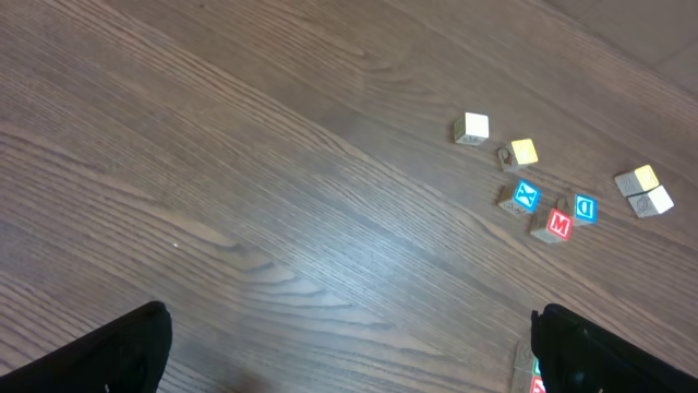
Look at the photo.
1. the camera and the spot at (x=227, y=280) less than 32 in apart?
Yes.
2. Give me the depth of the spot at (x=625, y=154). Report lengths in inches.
19.8 in.
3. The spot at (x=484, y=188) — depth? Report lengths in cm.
44.3 cm.
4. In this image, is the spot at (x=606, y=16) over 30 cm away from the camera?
Yes.
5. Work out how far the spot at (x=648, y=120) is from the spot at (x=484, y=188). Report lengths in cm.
31.1 cm.
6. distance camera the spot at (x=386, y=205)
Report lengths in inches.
16.2 in.
